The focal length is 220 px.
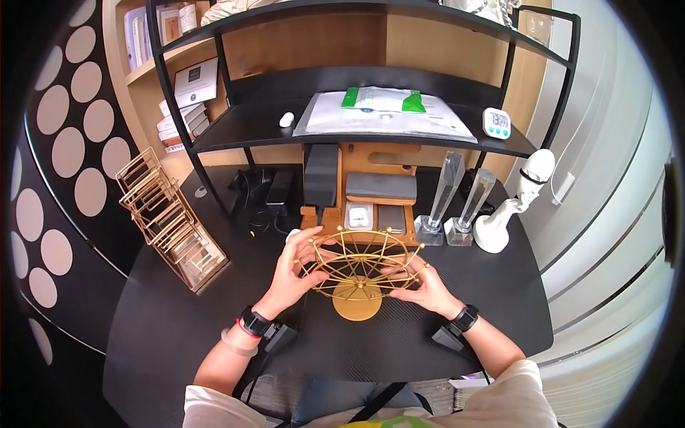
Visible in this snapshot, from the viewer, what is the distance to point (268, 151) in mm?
749

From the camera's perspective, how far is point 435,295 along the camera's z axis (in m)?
0.321

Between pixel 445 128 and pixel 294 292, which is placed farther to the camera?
pixel 445 128

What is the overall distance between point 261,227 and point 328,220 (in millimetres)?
170

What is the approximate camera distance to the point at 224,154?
2.312ft

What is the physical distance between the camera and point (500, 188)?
0.623 m

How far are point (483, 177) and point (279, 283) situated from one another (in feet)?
1.377

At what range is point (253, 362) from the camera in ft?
0.980

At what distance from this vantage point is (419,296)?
32.6cm

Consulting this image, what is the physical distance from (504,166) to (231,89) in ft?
3.258

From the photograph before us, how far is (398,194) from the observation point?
1.575ft

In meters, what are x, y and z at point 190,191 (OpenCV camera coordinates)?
(-0.545, -0.075, 0.629)

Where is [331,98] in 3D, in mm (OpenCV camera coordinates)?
(-31, -260, 450)

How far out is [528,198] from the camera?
0.341 m

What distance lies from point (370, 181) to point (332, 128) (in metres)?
0.178

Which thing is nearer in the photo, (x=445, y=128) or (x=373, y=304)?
(x=445, y=128)

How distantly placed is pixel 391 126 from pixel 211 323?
0.566m

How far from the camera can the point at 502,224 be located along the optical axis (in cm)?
43.8

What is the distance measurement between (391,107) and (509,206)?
0.339m

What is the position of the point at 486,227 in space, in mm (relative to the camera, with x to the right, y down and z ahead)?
(356, 38, 468)

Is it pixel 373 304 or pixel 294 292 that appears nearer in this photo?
pixel 294 292
